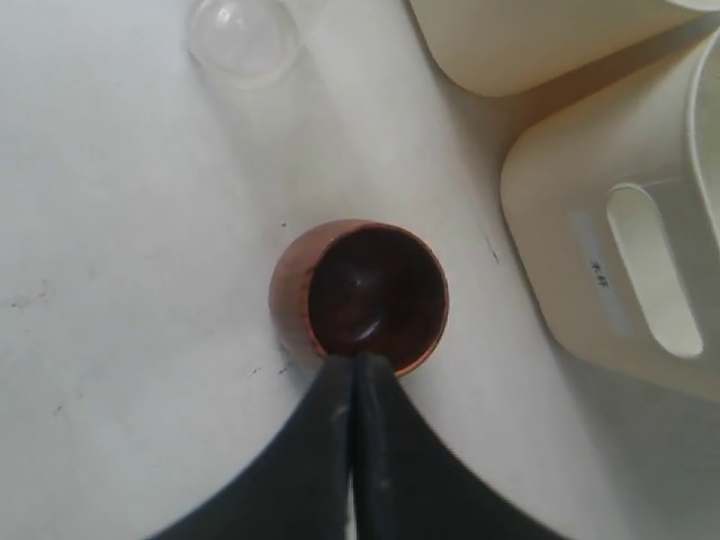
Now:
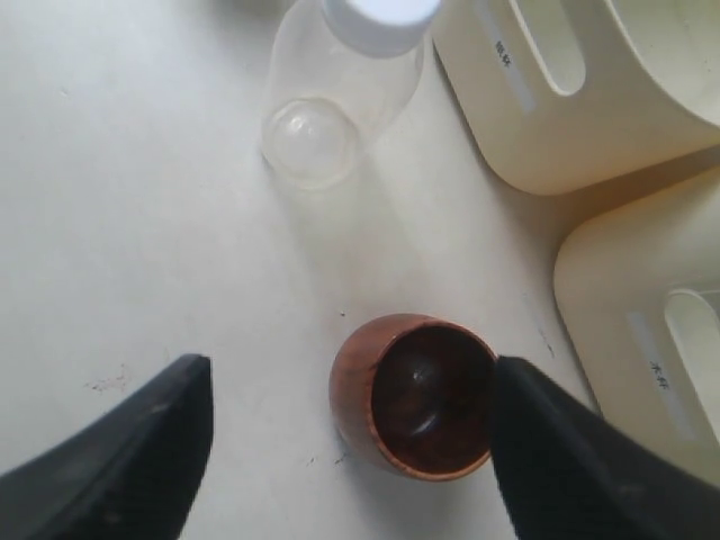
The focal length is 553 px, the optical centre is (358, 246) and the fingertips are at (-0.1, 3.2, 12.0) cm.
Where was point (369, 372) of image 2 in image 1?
[306, 276]
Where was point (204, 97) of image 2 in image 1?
out of view
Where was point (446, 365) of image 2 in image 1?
[388, 269]
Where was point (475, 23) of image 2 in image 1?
out of view
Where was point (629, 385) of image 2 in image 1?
[570, 286]
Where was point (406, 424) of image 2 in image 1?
[349, 331]
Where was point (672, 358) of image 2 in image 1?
[612, 255]
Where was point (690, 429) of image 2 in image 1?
[627, 324]
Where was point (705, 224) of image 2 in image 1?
[654, 112]
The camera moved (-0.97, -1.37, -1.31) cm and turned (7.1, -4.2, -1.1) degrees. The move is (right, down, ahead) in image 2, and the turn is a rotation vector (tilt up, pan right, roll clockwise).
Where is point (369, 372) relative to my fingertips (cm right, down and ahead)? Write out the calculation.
In image 1: (306, 276)
Lens distortion: small
Without the rotation = (306, 276) rotated by (-7.1, 4.2, 1.1) degrees = (345, 345)
Disparity in y = 345 − 372 = -27 px
Pixels from centre = 345 − 246 = 99 px
Depth = (focal length × move down − pixels from centre × move ahead) / disparity = (553 × (-1.37) − 99 × (-1.31)) / (-27) = (-757.61 − (-129.69)) / (-27) = -627.92 / (-27) = 23.3 cm
Right of the camera = (x − centre x) × depth / focal length = (369 − 358) × 23.3 / 553 = 0.5 cm
Down from the camera = (y − centre y) × depth / focal length = (372 − 246) × 23.3 / 553 = 5.3 cm
From the fingertips = (right, down, depth) − fingertips = (0.5, 5.3, 23.3) − (-0.1, 3.2, 12.0) = (0.6, 2.1, 11.3) cm
Between the fingers? no
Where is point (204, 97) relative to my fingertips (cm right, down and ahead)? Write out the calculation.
In image 1: out of view, so can't triangulate
Estimated depth ≈ 31.3 cm
Right of the camera = (x − centre x) × depth / focal length = (204 − 358) × 31.3 / 553 = -8.7 cm
Down from the camera = (y − centre y) × depth / focal length = (97 − 246) × 31.3 / 553 = -8.4 cm
From the fingertips = (right, down, depth) − fingertips = (-8.7, -8.4, 31.3) − (-0.1, 3.2, 12.0) = (-8.6, -11.6, 19.3) cm
Between the fingers? no
